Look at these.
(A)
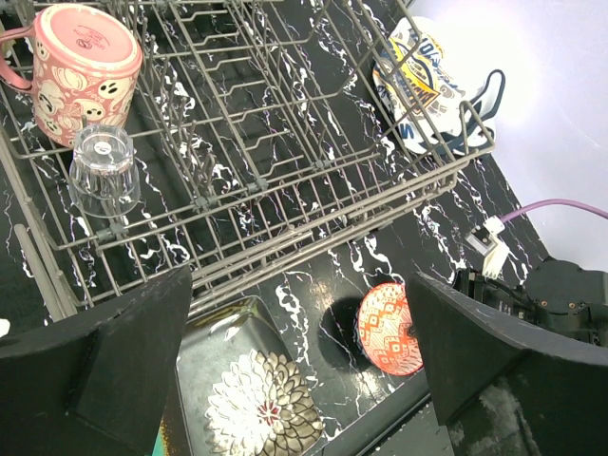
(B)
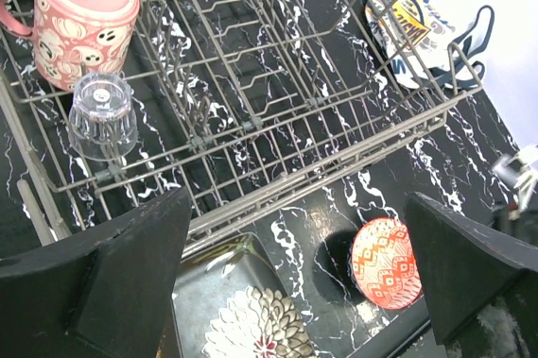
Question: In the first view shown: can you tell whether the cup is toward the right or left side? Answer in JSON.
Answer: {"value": "left"}

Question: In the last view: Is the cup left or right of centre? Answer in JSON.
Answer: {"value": "left"}

